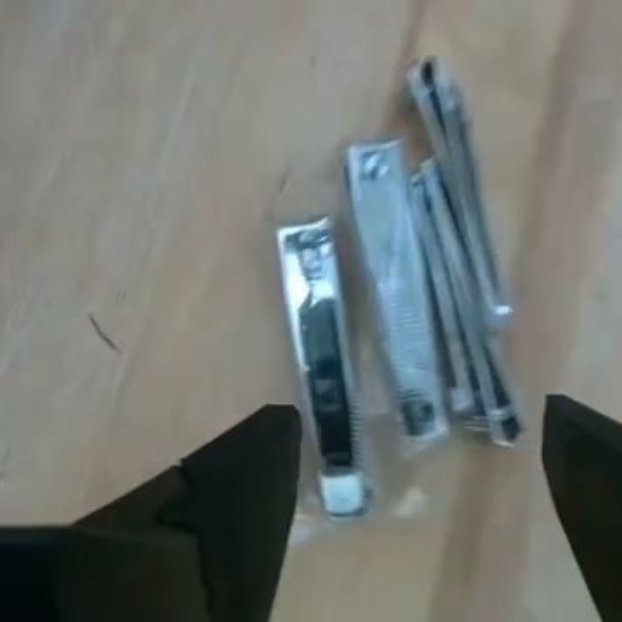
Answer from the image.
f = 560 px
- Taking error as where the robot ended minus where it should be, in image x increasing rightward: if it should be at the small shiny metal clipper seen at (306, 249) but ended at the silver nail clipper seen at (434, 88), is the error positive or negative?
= positive
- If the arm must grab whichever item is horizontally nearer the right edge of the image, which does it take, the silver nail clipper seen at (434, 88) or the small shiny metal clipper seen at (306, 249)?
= the silver nail clipper
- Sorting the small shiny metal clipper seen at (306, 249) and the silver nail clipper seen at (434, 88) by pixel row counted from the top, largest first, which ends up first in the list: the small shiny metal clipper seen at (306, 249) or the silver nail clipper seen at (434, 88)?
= the small shiny metal clipper
